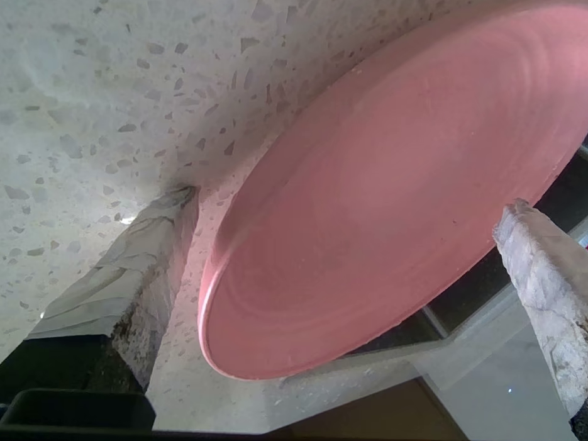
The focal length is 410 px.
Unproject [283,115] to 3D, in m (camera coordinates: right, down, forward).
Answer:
(-0.003, -0.032, 0.125)

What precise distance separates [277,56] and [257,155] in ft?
0.105

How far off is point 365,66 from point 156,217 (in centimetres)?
7.5

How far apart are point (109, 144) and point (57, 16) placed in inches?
1.22

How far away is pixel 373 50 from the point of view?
0.411ft

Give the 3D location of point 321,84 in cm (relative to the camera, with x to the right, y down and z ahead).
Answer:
(0.8, -4.1, 12.5)

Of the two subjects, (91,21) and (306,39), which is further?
(306,39)

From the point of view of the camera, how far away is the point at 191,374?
224mm

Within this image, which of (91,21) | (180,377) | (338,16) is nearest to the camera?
(91,21)

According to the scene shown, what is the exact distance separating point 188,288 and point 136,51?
0.320 ft

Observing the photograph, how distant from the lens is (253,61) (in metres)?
0.107

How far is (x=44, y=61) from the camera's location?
0.084 metres

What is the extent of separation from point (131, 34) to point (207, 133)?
3.3 centimetres

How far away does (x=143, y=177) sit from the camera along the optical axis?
11.5 cm

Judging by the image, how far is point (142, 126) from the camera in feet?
0.343

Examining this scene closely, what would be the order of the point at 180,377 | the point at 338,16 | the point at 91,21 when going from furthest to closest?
the point at 180,377
the point at 338,16
the point at 91,21

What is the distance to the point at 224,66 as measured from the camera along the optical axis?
0.343 feet

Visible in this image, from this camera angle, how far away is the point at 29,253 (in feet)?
0.373

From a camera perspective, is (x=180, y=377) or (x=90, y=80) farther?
(x=180, y=377)

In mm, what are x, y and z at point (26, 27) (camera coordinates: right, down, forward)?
(-50, -36, 79)

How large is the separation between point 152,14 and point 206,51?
0.015 m

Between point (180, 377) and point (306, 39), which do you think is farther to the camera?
point (180, 377)

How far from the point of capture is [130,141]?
10.6 centimetres
